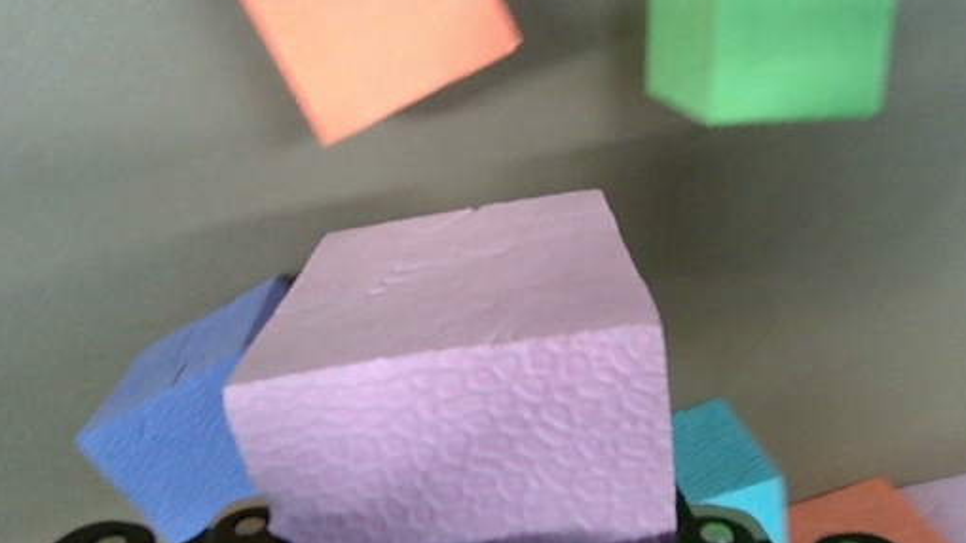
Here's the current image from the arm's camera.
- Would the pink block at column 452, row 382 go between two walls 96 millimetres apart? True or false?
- True.
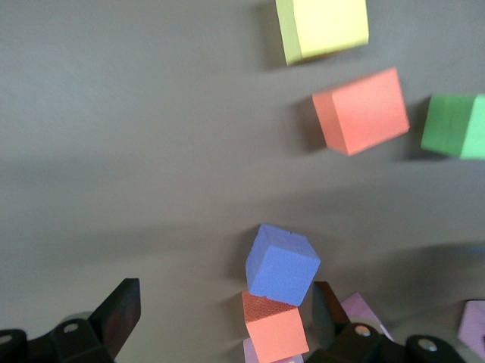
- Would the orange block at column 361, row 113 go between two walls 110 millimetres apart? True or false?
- True.
